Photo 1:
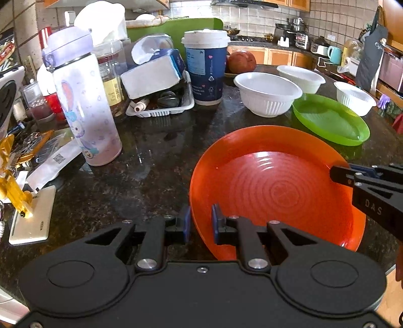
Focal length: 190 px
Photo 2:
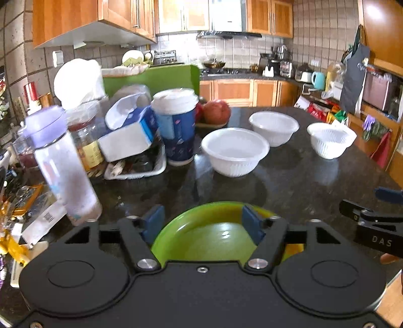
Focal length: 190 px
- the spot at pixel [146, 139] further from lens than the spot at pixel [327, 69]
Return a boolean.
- False
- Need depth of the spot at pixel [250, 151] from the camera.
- I'd say 40.6 centimeters.
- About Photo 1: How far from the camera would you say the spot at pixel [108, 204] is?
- It's 20.6 centimeters away.
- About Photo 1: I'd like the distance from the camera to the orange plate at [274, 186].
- I'd estimate 19.2 centimeters.
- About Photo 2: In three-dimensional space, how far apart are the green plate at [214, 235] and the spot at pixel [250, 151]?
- I'd say 21.6 centimeters.
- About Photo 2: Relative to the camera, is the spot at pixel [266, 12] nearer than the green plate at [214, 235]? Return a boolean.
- False
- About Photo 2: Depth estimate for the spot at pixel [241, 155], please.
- Roughly 41.8 centimeters.
